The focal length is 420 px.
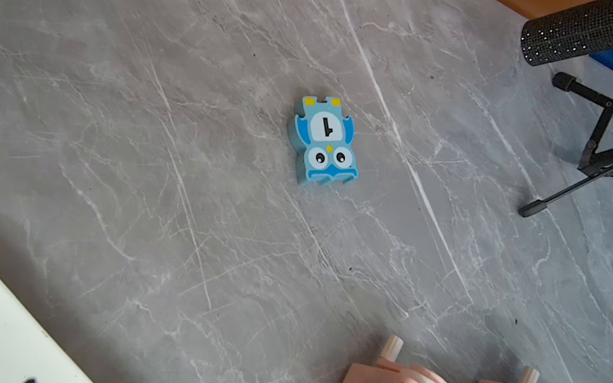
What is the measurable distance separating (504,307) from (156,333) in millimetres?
312

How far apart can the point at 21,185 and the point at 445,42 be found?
1.370 ft

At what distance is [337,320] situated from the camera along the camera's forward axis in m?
0.341

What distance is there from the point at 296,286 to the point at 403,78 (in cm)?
22.3

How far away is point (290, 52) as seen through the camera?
38.2 cm

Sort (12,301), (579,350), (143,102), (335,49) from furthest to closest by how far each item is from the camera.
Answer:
(579,350) → (335,49) → (143,102) → (12,301)

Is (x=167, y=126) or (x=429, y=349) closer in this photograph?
(x=167, y=126)

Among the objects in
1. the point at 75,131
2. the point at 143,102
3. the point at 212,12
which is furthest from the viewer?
the point at 212,12

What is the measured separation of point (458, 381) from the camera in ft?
1.221

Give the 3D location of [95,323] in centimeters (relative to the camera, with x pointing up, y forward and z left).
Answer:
(-8.4, 26.9, 14.5)

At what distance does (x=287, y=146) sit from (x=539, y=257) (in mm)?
273

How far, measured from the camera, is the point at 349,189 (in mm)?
373

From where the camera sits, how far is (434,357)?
369 mm

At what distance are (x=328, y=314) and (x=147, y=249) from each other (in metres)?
0.150

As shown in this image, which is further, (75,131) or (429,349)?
(429,349)

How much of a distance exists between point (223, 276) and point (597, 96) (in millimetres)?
421

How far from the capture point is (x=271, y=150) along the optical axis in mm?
351

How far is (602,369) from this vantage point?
0.437 meters

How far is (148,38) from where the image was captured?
0.331 meters

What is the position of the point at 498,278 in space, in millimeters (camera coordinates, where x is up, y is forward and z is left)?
(-75, 414, -175)

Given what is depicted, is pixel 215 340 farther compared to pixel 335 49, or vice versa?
pixel 335 49

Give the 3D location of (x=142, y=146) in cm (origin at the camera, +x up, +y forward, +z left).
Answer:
(3.3, 30.9, 12.9)

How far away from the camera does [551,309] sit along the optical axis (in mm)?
430
